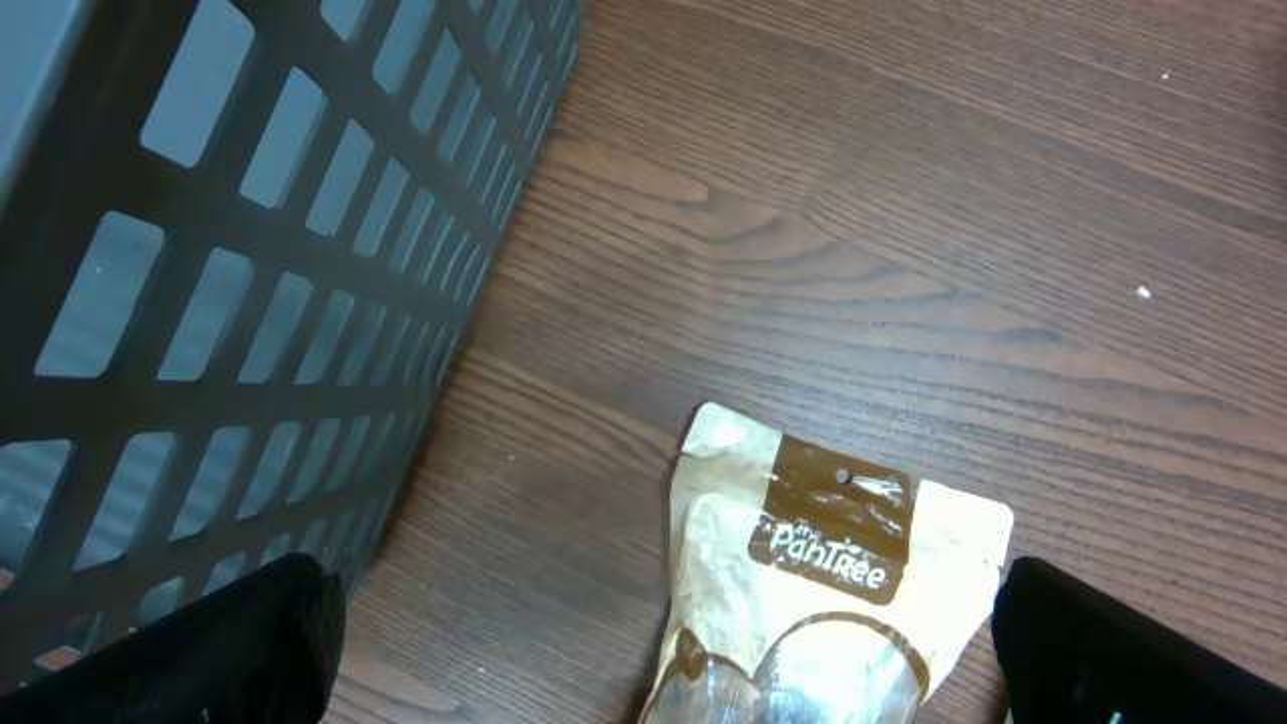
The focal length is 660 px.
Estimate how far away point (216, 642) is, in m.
0.069
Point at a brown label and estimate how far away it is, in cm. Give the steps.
Pixel: (833, 531)
Opposite edges: (767, 498), (908, 544)
Apparent size = sqrt((908 - 767)^2 + (544 - 498)^2) = 148 px
Physical size: about 6.9 cm
Distance from the camera = focal length * physical size / apparent size = 660 * 6.9 / 148 = 30.8 cm
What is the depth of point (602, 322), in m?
0.330
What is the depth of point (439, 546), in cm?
32.6
